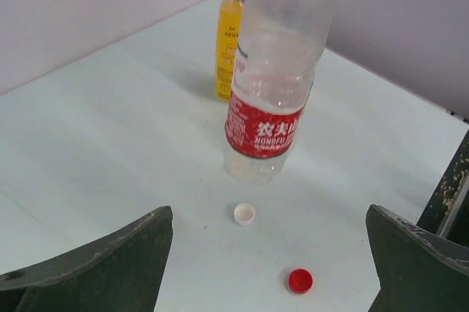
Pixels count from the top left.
Input: How wide does the hand have to open to take the white cap at column 244, row 213? (in millimetres) Answer in a sentence.
Output: Width-wise, the white cap at column 244, row 213 comes in at 32 mm.
Input: Let me know whether the red cap at column 300, row 281 exceeds 20 mm in width.
Output: yes
Input: Estimate depth: the red cap at column 300, row 281. (in millimetres) Answer in a sentence.
Output: The distance from the camera to the red cap at column 300, row 281 is 447 mm.
Input: If you measured from the camera, would the bottle or the white cap at column 244, row 213 be closer? Answer in a sentence.
Output: Weighing the bottle against the white cap at column 244, row 213 for camera distance, the nearer is the bottle.
